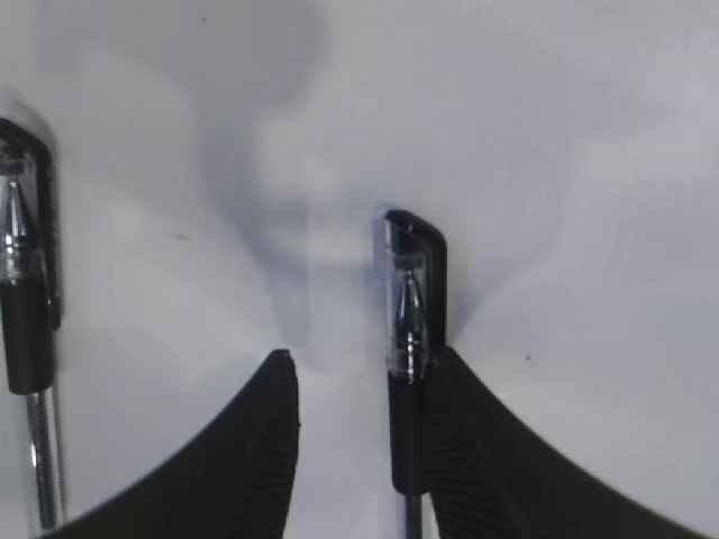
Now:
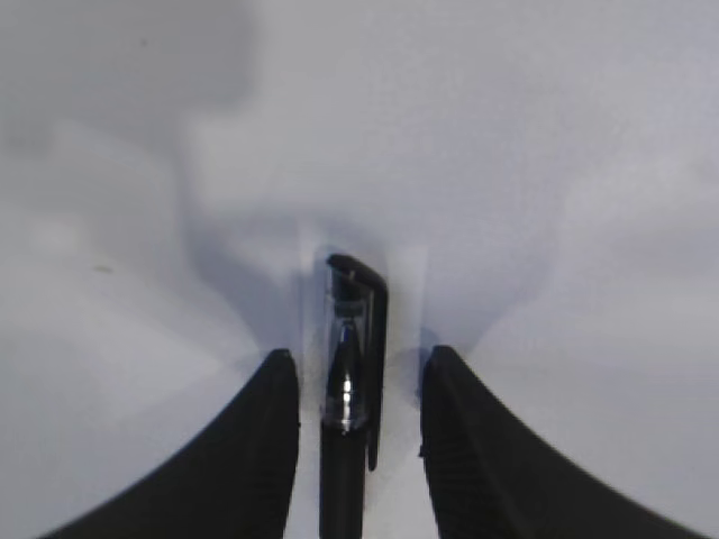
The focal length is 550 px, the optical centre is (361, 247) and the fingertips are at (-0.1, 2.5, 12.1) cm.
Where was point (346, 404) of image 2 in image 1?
[410, 354]
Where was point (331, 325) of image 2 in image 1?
[393, 279]
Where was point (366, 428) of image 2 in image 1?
[429, 379]
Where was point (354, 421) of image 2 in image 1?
[419, 371]
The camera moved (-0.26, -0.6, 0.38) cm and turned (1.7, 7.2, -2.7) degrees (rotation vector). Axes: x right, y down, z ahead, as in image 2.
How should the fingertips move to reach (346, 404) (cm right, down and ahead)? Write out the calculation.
Same point in image 1: (410, 354)
Lens distortion: small
With the camera's turn undone = (410, 354) rotated by (-1.7, -7.2, 2.7) degrees = (335, 371)
Shift in y = 371 − 404 = -33 px
Pixels from centre = 371 − 247 = 124 px
Depth = (focal length × move down − pixels from centre × move ahead) / shift = (550 × (-0.6) − 124 × 0.38) / (-33) = (-330 − 47.12) / (-33) = -377.12 / (-33) = 11.4 cm
Right of the camera = (x − centre x) × depth / focal length = (346 − 361) × 11.4 / 550 = -0.3 cm
Down from the camera = (y − centre y) × depth / focal length = (404 − 247) × 11.4 / 550 = 3.3 cm
Offset = (right, down, depth) − fingertips = (-0.3, 3.3, 11.4) − (-0.1, 2.5, 12.1) = (-0.2, 0.8, -0.7) cm
Would the fingertips close on that exact spot? yes
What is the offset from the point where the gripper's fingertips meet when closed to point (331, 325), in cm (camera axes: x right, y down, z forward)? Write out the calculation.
Same point in image 1: (393, 279)
Lens distortion: small
With the camera's turn undone = (393, 279) rotated by (-1.7, -7.2, 2.7) degrees = (322, 295)
Shift in y = 295 − 325 = -30 px
Pixels from centre = 295 − 247 = 48 px
Depth = (focal length × move down − pixels from centre × move ahead) / shift = (550 × (-0.6) − 48 × 0.38) / (-30) = (-330 − 18.24) / (-30) = -348.24 / (-30) = 11.6 cm
Right of the camera = (x − centre x) × depth / focal length = (331 − 361) × 11.6 / 550 = -0.6 cm
Down from the camera = (y − centre y) × depth / focal length = (325 − 247) × 11.6 / 550 = 1.6 cm
Offset = (right, down, depth) − fingertips = (-0.6, 1.6, 11.6) − (-0.1, 2.5, 12.1) = (-0.5, -0.9, -0.5) cm
Would the fingertips close on that exact spot? maybe
